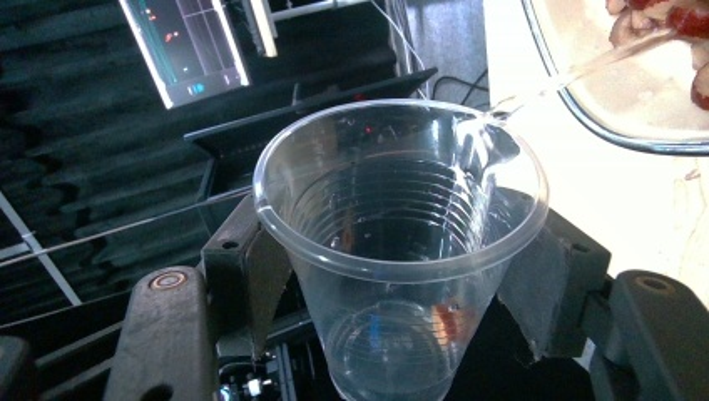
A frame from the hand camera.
When you look at this photo, can you tell me which of the two, the point at column 624, row 52 or the point at column 641, row 244, is positioned farther away from the camera that took it? -> The point at column 641, row 244.
Nearer to camera: the point at column 154, row 127, or the point at column 657, row 268? -> The point at column 657, row 268.
From where this photo was taken, how far away is the point at column 644, row 203? Roughly is fine. -> 26 cm.
Give me the depth of the point at column 20, row 104. Roughly is fine. -> 171 cm.
